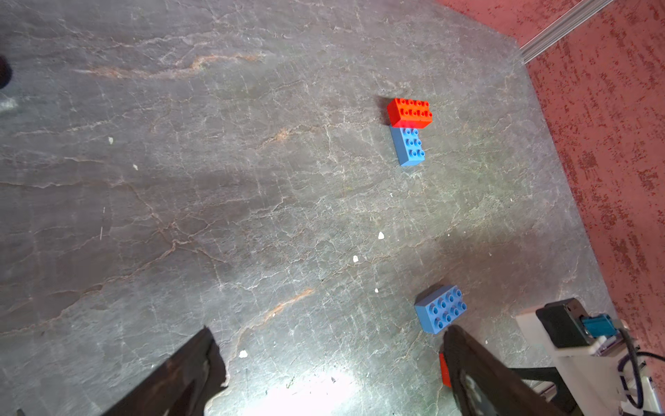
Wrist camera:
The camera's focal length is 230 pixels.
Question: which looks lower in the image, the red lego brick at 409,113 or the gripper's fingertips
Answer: The gripper's fingertips

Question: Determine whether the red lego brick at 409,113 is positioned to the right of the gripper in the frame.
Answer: Yes

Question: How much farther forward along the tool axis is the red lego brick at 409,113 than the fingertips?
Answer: 28.0 cm

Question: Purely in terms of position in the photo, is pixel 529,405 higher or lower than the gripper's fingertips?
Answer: Lower

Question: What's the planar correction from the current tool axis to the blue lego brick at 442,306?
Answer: Right 13.6 cm, then down 14.2 cm

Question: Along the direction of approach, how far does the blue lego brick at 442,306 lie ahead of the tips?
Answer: 13.9 cm

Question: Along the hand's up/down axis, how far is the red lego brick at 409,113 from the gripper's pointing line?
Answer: Up 4.9 cm

